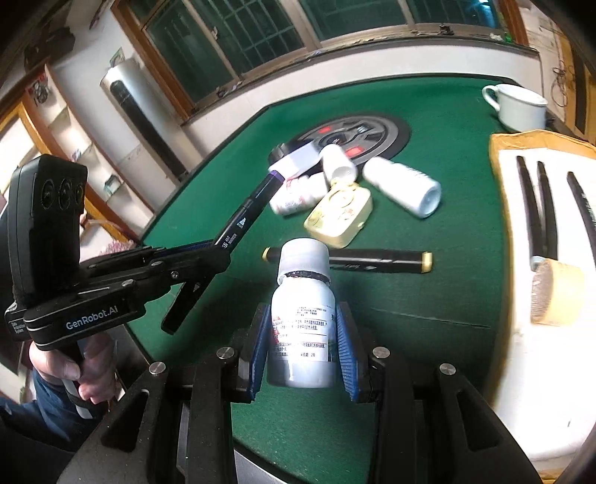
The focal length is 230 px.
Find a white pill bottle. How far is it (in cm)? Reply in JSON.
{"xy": [302, 323], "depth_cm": 9.6}
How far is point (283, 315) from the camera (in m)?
0.101
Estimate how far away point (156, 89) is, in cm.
122.2
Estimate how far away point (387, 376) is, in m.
0.063
